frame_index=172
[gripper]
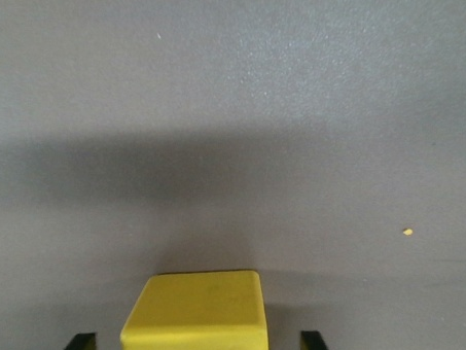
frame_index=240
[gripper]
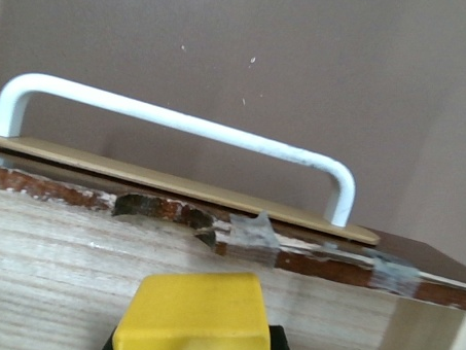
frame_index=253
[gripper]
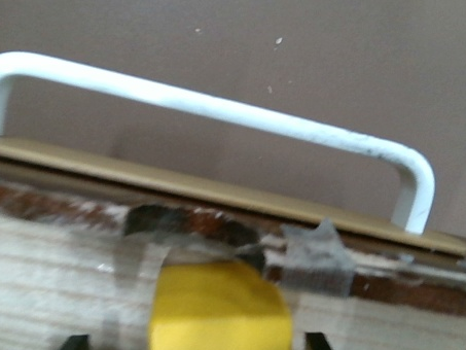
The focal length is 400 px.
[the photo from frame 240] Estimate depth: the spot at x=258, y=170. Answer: 34.3 centimeters.
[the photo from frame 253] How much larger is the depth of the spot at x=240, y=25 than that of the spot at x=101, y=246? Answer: Approximately 10.6 centimeters.
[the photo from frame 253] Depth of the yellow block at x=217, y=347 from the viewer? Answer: Approximately 12.7 centimeters.
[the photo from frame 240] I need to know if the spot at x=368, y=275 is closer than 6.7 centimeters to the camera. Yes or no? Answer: No.
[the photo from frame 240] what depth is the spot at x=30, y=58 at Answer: I'd estimate 30.3 centimeters.
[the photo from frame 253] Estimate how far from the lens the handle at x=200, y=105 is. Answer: 13.4 centimeters.
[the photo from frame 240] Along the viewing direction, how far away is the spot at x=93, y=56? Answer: Around 30.8 centimeters.
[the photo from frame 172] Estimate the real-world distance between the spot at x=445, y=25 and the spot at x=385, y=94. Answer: They're about 3.3 centimeters apart.
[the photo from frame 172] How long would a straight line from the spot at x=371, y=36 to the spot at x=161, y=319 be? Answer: About 13.3 centimeters apart.
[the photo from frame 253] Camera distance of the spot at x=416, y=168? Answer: It's about 14.4 centimeters away.
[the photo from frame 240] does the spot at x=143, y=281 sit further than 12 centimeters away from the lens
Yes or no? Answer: Yes.
